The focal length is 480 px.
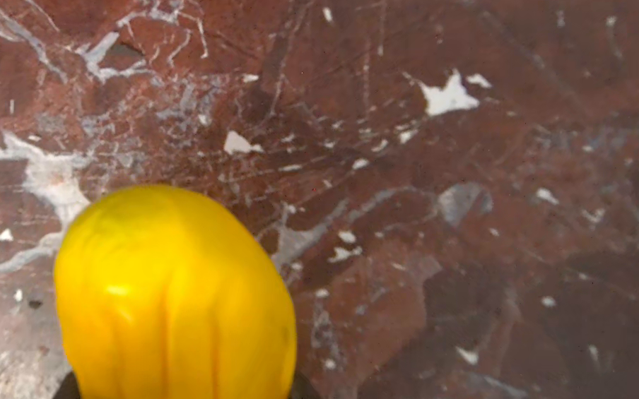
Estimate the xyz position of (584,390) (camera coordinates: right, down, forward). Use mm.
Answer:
(55, 37, 134)

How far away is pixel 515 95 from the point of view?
0.416 ft

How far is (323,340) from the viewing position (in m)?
0.121

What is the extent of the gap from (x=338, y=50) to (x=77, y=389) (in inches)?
3.45

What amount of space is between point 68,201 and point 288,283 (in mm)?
56

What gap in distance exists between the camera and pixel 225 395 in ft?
0.266

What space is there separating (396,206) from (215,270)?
5.3 centimetres

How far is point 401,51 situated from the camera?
12.1 centimetres

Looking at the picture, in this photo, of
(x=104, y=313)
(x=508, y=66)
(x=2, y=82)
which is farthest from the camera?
(x=508, y=66)

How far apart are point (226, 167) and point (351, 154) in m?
0.030

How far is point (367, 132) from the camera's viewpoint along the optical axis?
4.74 inches

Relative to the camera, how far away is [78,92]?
10.5 cm

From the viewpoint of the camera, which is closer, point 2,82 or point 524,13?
point 2,82

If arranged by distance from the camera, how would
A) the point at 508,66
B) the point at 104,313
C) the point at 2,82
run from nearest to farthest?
the point at 104,313 → the point at 2,82 → the point at 508,66

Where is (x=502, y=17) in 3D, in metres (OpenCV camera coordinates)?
(0.042, -0.041, 0.125)

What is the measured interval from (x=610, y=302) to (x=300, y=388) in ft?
0.258

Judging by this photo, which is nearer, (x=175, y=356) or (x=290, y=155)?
(x=175, y=356)

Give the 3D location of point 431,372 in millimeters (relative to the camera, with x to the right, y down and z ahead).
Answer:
(23, 35, 127)

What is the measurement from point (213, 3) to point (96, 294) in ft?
0.229

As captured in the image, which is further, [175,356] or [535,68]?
[535,68]

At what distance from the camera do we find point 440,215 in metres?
0.125

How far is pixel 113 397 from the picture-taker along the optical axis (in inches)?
3.02

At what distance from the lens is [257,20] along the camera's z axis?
0.371ft
